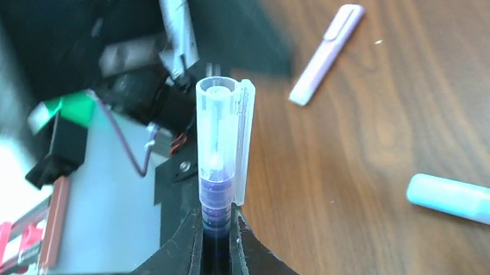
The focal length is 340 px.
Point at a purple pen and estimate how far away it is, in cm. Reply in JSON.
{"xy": [348, 15], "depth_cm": 35.4}
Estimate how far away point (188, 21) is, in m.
0.155
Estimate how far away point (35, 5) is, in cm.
13.8
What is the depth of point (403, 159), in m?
0.284
